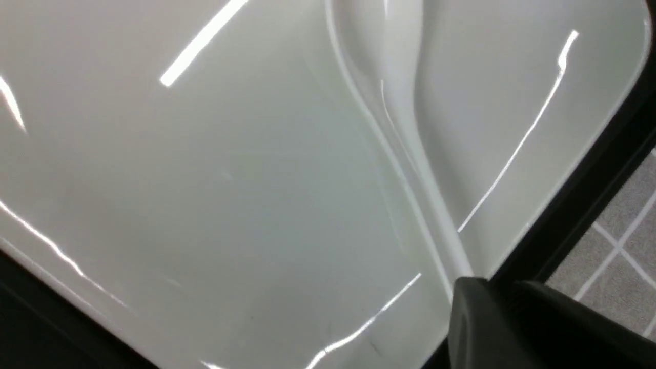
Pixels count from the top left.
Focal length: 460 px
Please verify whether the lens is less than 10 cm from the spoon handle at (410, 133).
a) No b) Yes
a
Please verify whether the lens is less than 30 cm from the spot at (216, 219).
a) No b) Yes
b
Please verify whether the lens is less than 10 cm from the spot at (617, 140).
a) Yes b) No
b
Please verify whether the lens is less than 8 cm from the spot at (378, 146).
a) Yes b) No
b
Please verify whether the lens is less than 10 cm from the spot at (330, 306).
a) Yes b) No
b
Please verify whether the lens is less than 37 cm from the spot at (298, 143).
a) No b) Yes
b
